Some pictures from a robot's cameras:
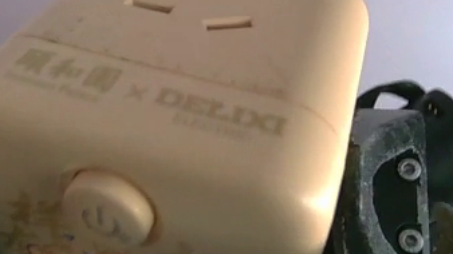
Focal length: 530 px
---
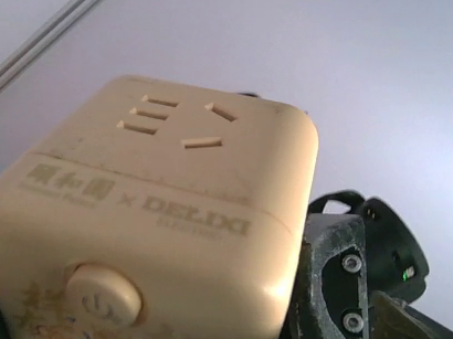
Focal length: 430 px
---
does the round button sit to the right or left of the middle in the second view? Left
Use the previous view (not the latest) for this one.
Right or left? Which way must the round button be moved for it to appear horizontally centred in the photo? Right
